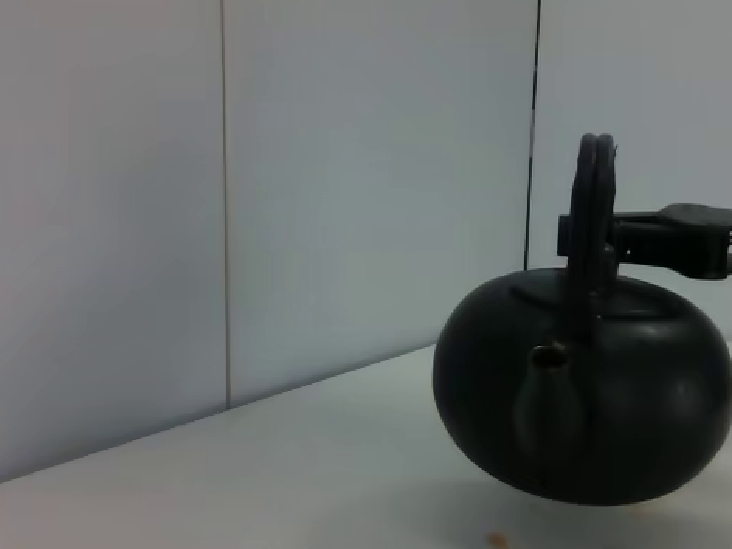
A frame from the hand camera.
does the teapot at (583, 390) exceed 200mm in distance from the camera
Yes.

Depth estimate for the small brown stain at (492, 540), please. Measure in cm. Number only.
43.7

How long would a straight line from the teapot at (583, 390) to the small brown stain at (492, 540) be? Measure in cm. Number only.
11.6

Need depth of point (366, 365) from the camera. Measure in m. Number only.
0.770

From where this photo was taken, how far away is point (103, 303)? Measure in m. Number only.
0.551

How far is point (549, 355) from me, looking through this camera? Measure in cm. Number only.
36.3

